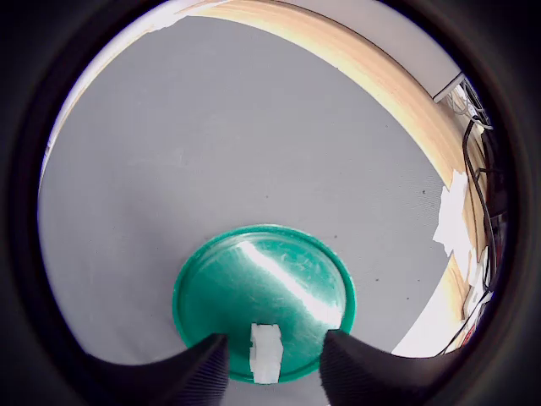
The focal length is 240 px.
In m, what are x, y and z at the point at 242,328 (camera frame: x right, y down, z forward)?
(-0.014, 0.055, 0.097)

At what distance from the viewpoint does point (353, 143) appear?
0.396 feet

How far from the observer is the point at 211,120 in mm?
114

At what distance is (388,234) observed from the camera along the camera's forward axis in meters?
0.115

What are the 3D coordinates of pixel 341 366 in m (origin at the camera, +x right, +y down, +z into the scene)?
(0.022, 0.051, 0.056)

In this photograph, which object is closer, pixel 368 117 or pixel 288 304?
pixel 288 304

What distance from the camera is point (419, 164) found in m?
0.126

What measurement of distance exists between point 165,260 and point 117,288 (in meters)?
0.042

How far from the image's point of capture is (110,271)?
9.4 centimetres

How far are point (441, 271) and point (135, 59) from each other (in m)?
0.311

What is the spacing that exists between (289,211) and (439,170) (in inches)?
4.90

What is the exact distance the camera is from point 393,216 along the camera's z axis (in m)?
0.117

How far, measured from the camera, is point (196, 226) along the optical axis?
0.345 feet

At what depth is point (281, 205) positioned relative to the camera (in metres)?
0.111

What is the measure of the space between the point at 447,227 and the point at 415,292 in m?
0.056

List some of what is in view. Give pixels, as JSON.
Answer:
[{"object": "tiny translucent-white plastic terminal", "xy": [266, 353]}]

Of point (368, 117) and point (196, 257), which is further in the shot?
point (368, 117)
